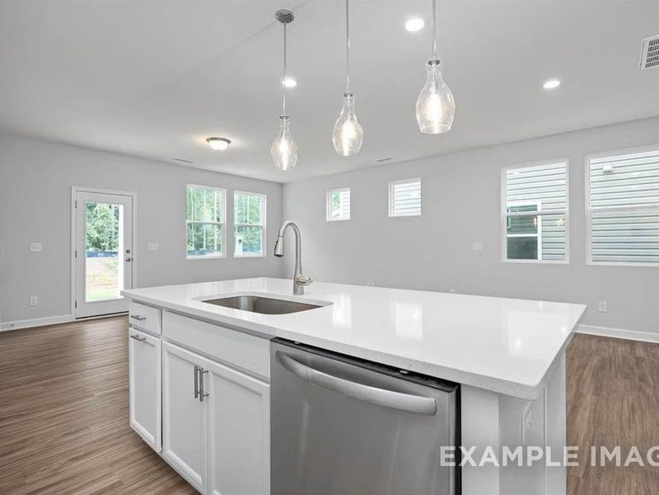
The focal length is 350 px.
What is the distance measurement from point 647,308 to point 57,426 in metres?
5.66

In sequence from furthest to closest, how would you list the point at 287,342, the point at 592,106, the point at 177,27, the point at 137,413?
the point at 592,106 > the point at 177,27 > the point at 137,413 > the point at 287,342

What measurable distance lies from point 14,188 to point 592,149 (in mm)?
7491

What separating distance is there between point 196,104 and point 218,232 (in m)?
3.70

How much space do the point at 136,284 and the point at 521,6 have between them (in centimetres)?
604

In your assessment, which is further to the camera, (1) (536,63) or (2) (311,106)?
(2) (311,106)

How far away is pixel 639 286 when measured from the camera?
3.97 meters

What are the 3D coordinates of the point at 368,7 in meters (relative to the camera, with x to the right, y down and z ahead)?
(0.24, -1.47, 2.14)

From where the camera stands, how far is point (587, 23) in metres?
2.26

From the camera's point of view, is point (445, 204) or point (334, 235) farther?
point (334, 235)

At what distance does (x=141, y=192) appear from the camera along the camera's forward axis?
5.88 m

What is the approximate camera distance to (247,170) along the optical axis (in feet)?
22.1

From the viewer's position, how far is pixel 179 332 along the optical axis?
5.31 feet

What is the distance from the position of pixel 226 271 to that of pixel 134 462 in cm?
544

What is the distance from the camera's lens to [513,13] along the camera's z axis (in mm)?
2179

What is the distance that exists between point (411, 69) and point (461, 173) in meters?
2.89

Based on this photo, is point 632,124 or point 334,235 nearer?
point 632,124

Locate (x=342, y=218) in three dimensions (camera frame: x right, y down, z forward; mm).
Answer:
(268, -594, 7109)

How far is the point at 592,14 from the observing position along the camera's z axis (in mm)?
2169

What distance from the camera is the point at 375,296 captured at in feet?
5.87

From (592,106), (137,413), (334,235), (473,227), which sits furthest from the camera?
(334,235)

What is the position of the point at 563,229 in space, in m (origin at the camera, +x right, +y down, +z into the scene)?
(3.09, -0.23, 4.52)

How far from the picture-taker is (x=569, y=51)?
8.49 feet
